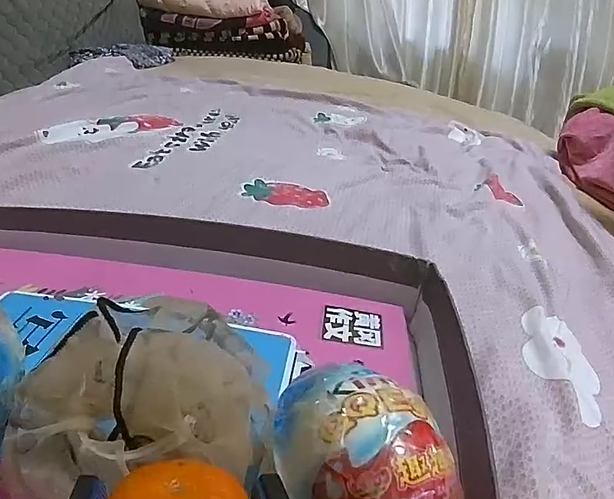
Input: Checking: how far is the point at (465, 26) from my camera right now, in m?
Output: 2.4
Input: Pick the farther one: the point at (462, 68) or the point at (44, 183).
Output: point at (462, 68)
Input: What is the distance between the camera and the point at (187, 137), in m?
Output: 0.5
Input: How do the point at (431, 39) and the point at (96, 360) compare, which is closer to the camera?
Output: point at (96, 360)
